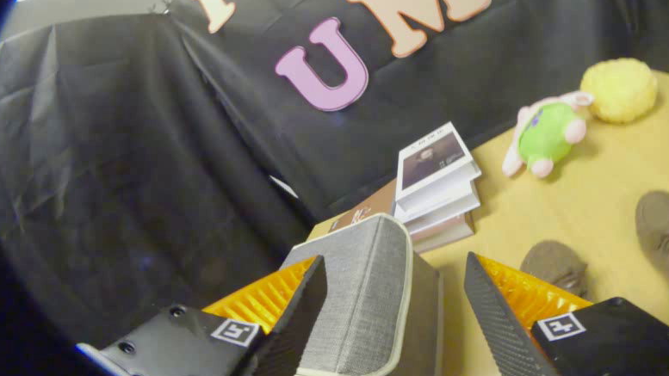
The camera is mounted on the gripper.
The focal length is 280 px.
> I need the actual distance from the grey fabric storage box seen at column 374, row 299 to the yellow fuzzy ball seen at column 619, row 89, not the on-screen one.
57.5 centimeters
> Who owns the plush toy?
Can't tell from the photo
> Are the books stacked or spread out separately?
Stacked
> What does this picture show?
A gripper with orange-lined fingers reaches toward a grey fabric box on a yellowish surface, with stacked books, soft toys and a pair of brown shoe-like items nearby, in front of a black cloth with letters on it.
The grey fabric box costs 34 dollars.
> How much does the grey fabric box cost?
34 dollars
